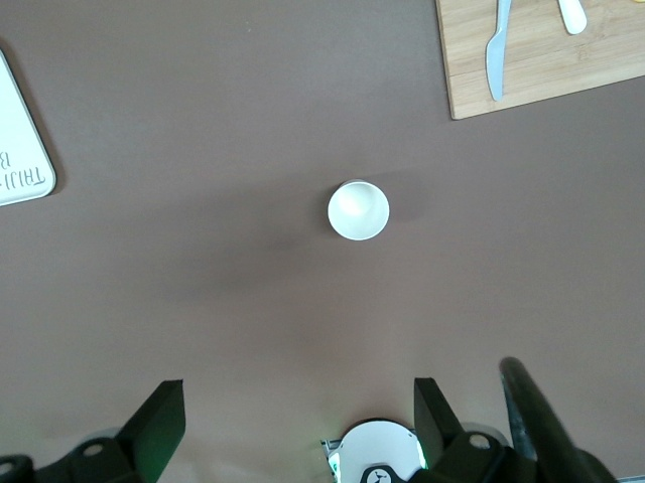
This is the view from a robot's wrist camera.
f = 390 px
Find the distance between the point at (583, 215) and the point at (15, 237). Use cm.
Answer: about 86 centimeters
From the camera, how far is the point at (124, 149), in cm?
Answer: about 56 centimeters
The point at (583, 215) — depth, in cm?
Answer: about 57 centimeters
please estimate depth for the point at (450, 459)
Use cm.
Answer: about 10 centimeters
